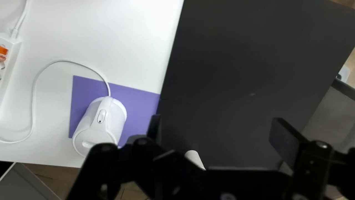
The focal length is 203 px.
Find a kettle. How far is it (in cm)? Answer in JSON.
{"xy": [94, 135], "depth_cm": 54.8}
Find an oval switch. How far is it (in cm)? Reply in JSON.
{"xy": [101, 116], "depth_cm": 54.3}
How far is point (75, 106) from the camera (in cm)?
71.2
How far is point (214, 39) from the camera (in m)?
0.648
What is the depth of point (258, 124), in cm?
80.8
